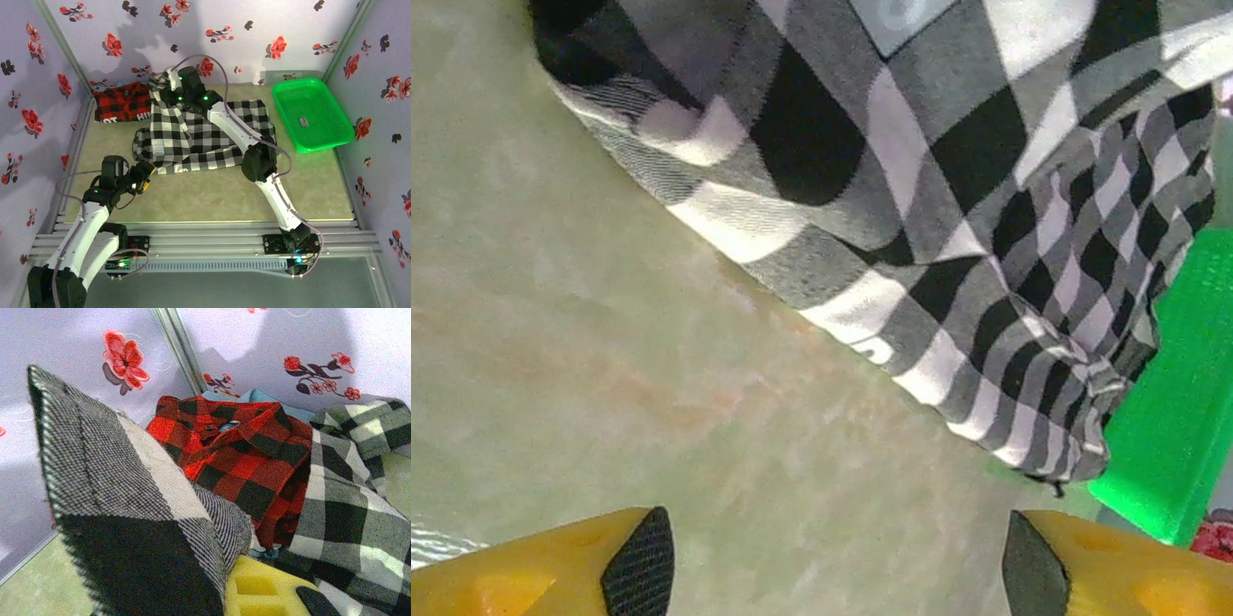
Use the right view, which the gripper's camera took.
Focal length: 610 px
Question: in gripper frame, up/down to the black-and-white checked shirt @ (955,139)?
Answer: Up by 0.018 m.

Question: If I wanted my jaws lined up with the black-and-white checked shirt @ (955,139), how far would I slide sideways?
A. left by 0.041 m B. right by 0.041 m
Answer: B

